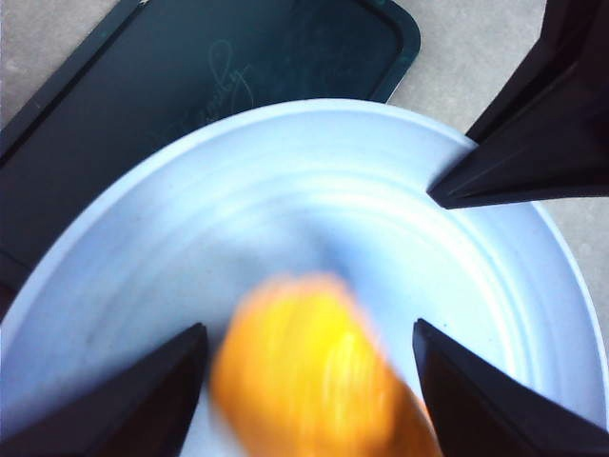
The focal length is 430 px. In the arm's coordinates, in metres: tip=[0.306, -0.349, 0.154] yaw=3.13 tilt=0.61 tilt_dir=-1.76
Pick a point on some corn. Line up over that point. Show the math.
Corn: pixel (304, 372)
Going straight down, the gripper lands at: (315, 332)
Offset right in the image ≈ -0.005 m
Offset up in the image ≈ -0.009 m
Image right, in the arm's axes = (cos(yaw), sin(yaw)) = (cos(3.13), sin(3.13)) = (-1.000, 0.012)
Image up, in the arm's axes = (-sin(yaw), cos(yaw)) = (-0.012, -1.000)
Move = offset right × image right + offset up × image up = -0.005 × (-1.000, 0.012) + (-0.009) × (-0.012, -1.000) = (0.005, 0.009) m
Goal = tip + move = (0.306, -0.349) + (0.005, 0.009) = (0.311, -0.340) m
Distance to move = √(0.005² + 0.009²) = 0.010 m
Lined up before the move (within 0.02 m)? 0.010 < 0.02, so yes
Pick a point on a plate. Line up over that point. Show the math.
Plate: pixel (334, 182)
Going straight down, the gripper lands at: (315, 332)
Offset right in the image ≈ 0.009 m
Offset up in the image ≈ 0.051 m
Image right, in the arm's axes = (cos(yaw), sin(yaw)) = (cos(3.13), sin(3.13)) = (-1.000, 0.012)
Image up, in the arm's axes = (-sin(yaw), cos(yaw)) = (-0.012, -1.000)
Move = offset right × image right + offset up × image up = 0.009 × (-1.000, 0.012) + 0.051 × (-0.012, -1.000) = (-0.010, -0.051) m
Goal = tip + move = (0.306, -0.349) + (-0.010, -0.051) = (0.296, -0.400) m
Distance to move = √((-0.010)² + (-0.051)²) = 0.052 m
Lined up before the move (within 0.02 m)? 0.052 ≥ 0.02, so no
